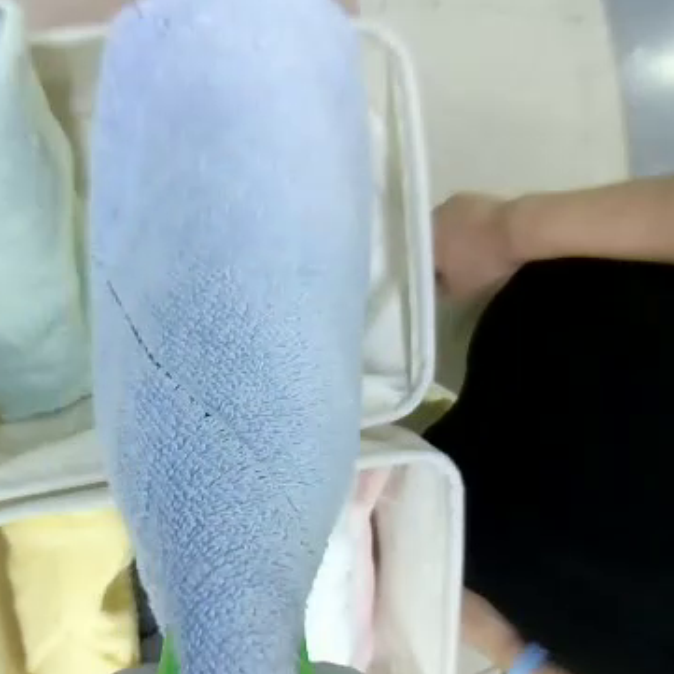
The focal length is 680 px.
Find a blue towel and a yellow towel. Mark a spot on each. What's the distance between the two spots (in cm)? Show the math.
Blue towel: at (230, 182), depth ≈ 13.9 cm
Yellow towel: at (68, 559), depth ≈ 37.9 cm
Difference in the image plane ≈ 16.2 cm
Depth difference = 37.9 − 13.9 = 24.0 cm
Total distance = √(difference in the image plane² + depth difference²) = √(16.2² + 24.0²) = 29.0 cm
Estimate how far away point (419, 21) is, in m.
1.23
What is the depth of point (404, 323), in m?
0.39
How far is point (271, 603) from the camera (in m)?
0.11
